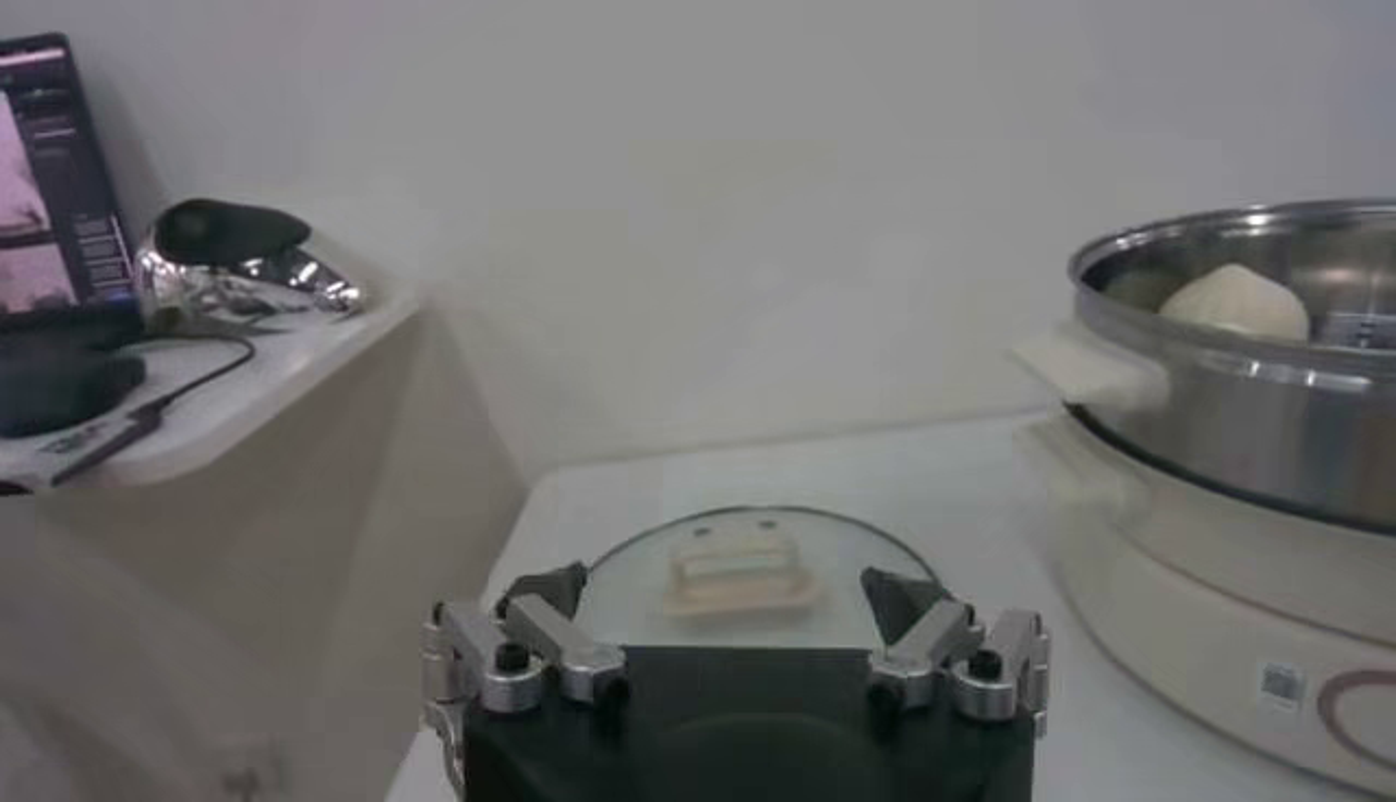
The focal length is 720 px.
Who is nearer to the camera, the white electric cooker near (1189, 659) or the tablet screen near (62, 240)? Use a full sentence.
Out of the white electric cooker near (1189, 659) and the tablet screen near (62, 240), closest to the camera is the white electric cooker.

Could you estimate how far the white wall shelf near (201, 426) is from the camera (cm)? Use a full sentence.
Relative to the camera, the white wall shelf near (201, 426) sits at a depth of 41.4 centimetres.

